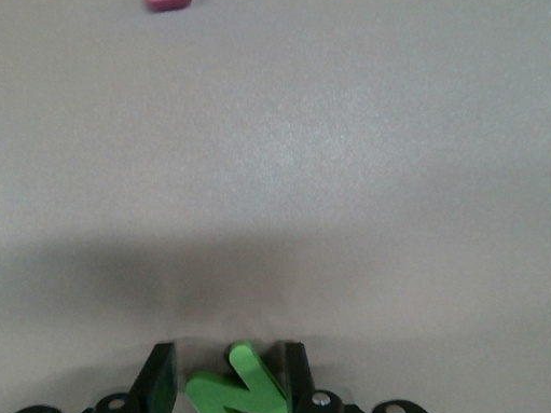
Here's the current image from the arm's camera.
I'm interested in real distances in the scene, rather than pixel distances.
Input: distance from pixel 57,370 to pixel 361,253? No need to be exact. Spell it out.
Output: Twelve centimetres.
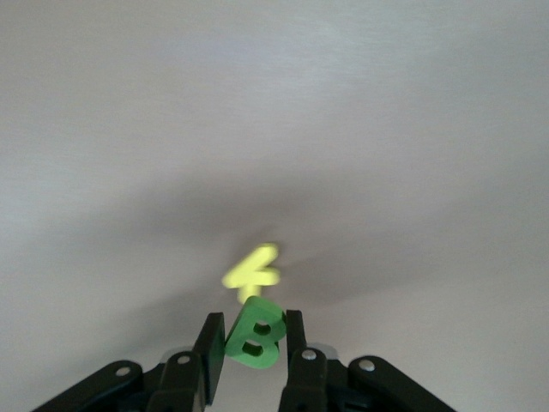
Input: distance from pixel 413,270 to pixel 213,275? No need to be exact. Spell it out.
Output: Twelve centimetres.
